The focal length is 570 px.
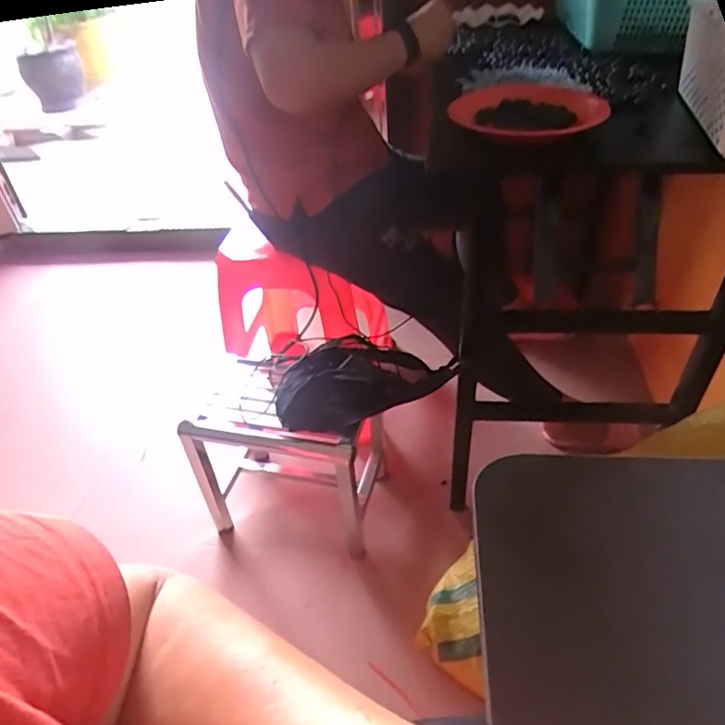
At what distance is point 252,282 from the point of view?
4.246 ft

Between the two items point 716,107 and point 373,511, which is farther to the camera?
point 373,511

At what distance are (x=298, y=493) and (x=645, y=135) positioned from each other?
0.932m

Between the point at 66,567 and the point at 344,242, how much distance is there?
3.018ft

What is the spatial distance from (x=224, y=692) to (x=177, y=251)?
2.141 m

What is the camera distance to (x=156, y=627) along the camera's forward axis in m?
0.293

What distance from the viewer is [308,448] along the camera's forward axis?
990 millimetres

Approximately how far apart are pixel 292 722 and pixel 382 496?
101.5 centimetres

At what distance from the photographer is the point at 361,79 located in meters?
0.988

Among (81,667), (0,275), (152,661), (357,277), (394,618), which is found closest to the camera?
(81,667)

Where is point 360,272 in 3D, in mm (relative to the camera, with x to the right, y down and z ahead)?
(-5, -184, 1164)

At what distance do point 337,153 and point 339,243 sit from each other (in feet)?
0.587

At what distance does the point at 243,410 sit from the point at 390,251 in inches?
16.43

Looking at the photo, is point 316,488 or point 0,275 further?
point 0,275

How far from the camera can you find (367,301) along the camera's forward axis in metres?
1.636

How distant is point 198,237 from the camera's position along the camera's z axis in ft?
7.164

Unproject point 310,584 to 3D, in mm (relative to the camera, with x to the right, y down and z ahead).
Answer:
(-102, 433, 1110)

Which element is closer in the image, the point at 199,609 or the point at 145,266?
the point at 199,609

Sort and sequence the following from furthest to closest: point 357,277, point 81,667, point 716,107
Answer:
point 357,277 → point 716,107 → point 81,667

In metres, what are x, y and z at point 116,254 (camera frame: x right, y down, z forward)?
(-0.950, -0.417, 2.208)

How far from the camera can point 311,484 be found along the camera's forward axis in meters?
1.238

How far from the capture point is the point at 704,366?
0.872 meters

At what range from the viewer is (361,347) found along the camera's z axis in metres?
1.072
